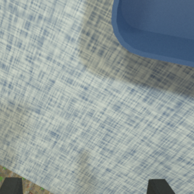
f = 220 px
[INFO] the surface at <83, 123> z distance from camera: 27.4cm
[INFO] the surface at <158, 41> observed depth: 17.9cm
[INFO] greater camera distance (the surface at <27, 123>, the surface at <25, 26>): the surface at <27, 123>
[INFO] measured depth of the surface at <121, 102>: 25.3cm
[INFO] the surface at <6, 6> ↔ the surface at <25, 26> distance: 2.9cm
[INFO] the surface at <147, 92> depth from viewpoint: 24.3cm
